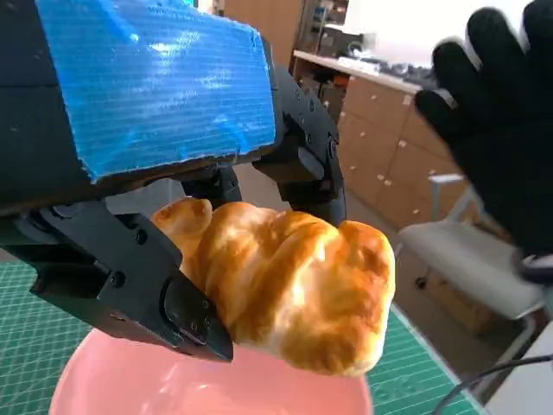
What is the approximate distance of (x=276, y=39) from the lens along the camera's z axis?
12.053 feet

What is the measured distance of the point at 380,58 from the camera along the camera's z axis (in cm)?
273.1

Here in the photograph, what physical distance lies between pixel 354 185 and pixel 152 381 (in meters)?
2.33

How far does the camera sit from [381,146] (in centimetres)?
221.8

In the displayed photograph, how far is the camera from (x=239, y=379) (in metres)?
0.28

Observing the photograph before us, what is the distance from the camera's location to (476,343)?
1419 millimetres

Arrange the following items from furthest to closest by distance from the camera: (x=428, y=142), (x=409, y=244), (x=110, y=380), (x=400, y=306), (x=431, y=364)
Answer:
(x=428, y=142) → (x=400, y=306) → (x=409, y=244) → (x=431, y=364) → (x=110, y=380)

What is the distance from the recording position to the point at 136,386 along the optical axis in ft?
0.81

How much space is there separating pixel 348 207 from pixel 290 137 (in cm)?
223.6

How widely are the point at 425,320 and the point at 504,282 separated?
0.52m

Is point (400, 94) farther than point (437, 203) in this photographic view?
Yes

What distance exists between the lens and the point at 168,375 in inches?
10.49

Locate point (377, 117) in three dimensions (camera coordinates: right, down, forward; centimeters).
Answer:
(67.8, -61.6, 225.3)

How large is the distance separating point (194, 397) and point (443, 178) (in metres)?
1.28

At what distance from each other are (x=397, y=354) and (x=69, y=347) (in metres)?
0.34

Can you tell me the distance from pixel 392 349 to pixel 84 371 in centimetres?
31.4

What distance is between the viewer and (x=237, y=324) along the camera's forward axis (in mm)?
112

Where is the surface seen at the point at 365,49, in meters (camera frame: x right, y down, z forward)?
(0.772, -1.377, 2.903)

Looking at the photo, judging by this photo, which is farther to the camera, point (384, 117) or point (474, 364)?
point (384, 117)

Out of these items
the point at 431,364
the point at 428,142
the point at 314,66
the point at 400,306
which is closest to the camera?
the point at 431,364

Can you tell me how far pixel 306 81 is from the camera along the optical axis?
10.286 ft

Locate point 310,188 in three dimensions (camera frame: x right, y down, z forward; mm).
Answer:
(16, -9, 150)

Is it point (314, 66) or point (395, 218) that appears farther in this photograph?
point (314, 66)
